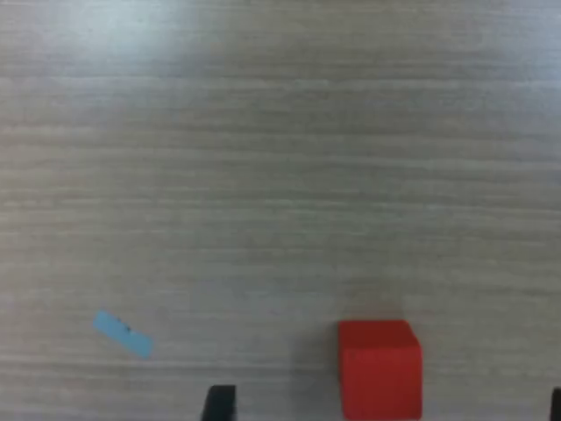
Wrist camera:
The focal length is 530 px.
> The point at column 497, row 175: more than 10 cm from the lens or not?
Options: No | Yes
Yes
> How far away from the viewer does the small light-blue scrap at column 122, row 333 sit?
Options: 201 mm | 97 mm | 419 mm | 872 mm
201 mm
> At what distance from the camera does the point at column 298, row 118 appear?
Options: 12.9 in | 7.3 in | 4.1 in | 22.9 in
7.3 in
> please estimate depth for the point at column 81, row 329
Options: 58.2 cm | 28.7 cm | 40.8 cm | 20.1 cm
20.1 cm
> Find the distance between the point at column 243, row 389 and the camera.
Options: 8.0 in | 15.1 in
8.0 in
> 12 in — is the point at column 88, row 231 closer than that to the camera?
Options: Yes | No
Yes
